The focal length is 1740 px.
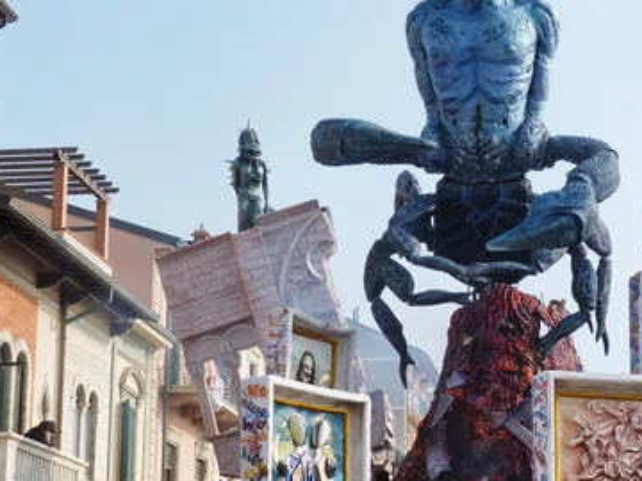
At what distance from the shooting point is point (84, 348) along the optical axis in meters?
34.8

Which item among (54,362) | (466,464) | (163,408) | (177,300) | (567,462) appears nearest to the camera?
(567,462)

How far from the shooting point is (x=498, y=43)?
20.2 metres

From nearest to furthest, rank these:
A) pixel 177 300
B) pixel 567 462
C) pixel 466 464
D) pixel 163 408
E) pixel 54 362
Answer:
pixel 567 462, pixel 466 464, pixel 177 300, pixel 54 362, pixel 163 408

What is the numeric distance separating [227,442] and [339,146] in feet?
16.1

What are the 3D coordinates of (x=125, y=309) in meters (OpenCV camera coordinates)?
(-4.02, 1.42, 36.01)

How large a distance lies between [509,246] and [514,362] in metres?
1.70

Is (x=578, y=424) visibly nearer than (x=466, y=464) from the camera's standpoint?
Yes

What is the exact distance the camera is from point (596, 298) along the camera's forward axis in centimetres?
2003

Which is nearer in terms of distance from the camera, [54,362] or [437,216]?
[437,216]

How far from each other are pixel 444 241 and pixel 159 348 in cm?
2010

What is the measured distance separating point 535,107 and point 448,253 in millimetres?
2061

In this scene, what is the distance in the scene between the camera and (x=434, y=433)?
20096 mm

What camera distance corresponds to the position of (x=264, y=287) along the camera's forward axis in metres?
22.6

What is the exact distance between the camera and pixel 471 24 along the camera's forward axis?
2047 cm

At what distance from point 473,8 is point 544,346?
13.5ft

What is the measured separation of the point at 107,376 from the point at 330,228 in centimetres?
1476

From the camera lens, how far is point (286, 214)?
74.5ft

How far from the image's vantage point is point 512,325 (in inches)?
786

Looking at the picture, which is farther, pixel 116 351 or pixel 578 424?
pixel 116 351

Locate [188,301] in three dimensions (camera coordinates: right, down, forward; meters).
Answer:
(-1.78, 0.82, 23.34)

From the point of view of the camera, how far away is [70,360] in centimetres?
3382

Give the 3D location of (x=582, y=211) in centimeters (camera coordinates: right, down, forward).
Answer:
(285, -32, 1888)
